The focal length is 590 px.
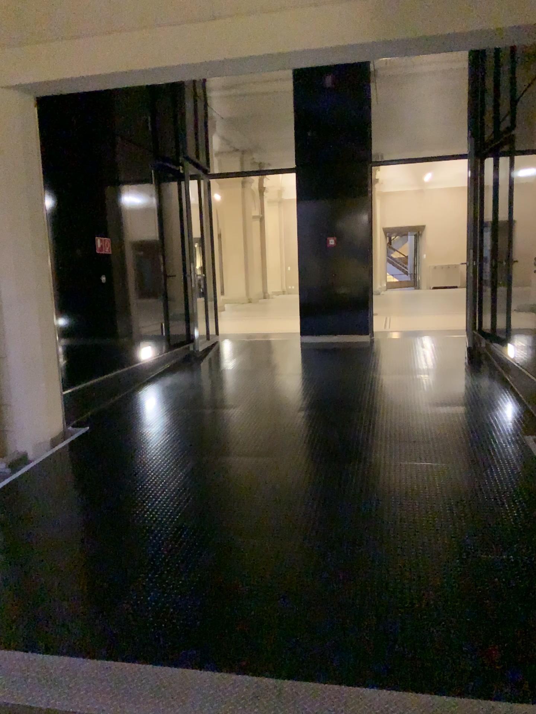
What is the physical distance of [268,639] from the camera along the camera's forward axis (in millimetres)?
2344

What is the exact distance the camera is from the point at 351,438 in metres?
4.51

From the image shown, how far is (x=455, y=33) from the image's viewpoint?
3.90 meters

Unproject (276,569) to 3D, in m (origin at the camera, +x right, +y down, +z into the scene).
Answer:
(0.05, 1.06, 2.85)

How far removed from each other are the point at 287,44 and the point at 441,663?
3.84m

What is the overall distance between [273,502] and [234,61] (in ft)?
10.0

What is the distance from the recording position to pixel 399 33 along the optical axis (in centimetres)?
395

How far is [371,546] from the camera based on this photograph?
118 inches

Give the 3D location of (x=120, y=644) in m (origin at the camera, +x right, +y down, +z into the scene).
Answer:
(-0.59, 1.18, 2.37)

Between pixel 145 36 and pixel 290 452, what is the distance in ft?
10.5

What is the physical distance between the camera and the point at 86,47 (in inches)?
169

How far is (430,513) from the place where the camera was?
3.30 meters

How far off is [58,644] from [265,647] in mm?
846

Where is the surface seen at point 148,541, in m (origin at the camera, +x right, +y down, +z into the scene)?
(-0.63, 1.02, 3.16)

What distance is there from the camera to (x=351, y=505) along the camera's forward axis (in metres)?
3.47

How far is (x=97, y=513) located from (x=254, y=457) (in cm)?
118

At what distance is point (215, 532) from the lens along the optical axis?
322cm
